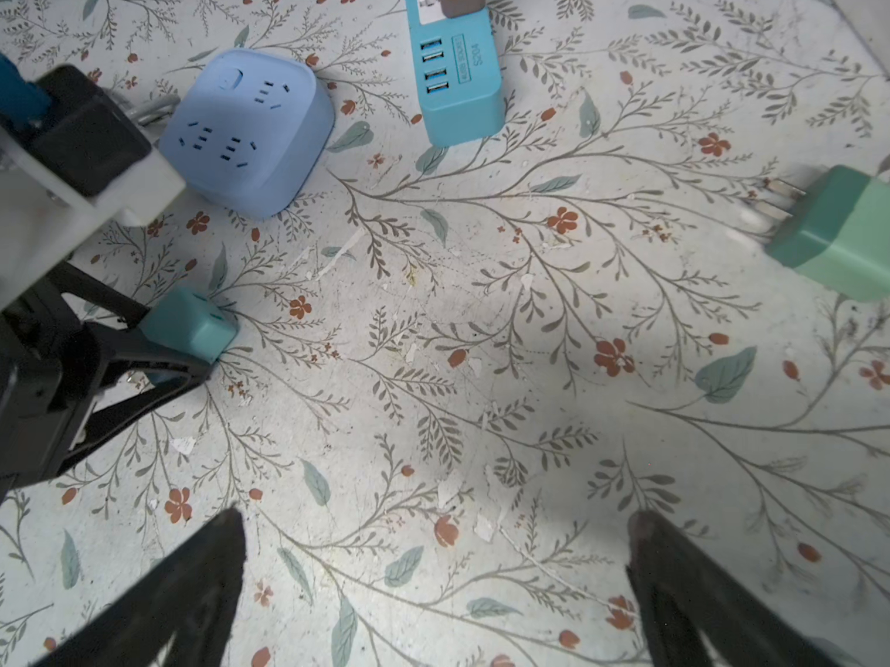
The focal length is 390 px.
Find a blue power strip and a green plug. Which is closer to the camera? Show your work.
Blue power strip: pixel (457, 70), depth ≈ 22.9 cm
Green plug: pixel (859, 233), depth ≈ 16.8 cm
Depths: 16.8 < 22.9
Closer to the camera: green plug
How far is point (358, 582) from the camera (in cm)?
19.5
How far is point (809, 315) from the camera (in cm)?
18.7
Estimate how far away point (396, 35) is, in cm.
28.6
